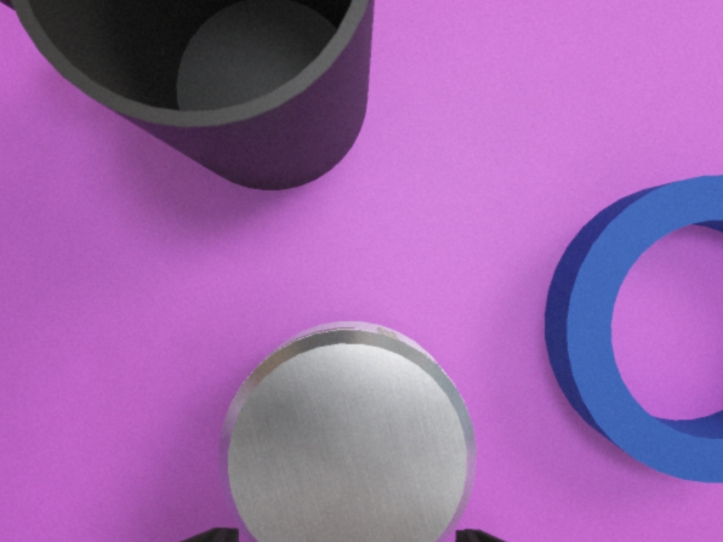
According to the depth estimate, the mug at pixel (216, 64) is 21.5 cm from the camera.
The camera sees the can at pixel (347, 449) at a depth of 18.7 cm.
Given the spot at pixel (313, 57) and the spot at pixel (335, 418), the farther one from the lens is the spot at pixel (313, 57).
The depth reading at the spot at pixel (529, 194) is 22.1 cm.
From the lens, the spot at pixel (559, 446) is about 22.3 cm away.
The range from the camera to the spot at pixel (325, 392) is 18.7 cm.
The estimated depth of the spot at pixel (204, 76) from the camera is 21.5 cm.
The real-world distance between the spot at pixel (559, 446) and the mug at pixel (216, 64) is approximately 19.4 cm.
